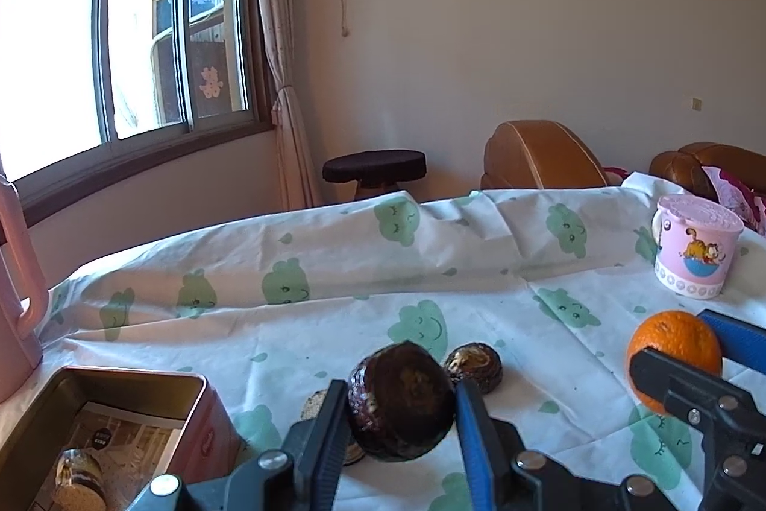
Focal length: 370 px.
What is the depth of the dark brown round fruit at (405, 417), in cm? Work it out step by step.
True span: about 3.6 cm
Edges: (382, 348), (418, 456)
Span in pixels = sqrt((418 - 382)^2 + (456 - 348)^2) = 114 px
Depth = focal length * true span / span in pixels = 370 * 3.6 / 114 = 11.7 cm
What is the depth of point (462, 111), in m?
2.145
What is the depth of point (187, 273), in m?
0.312
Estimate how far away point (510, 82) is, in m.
1.998
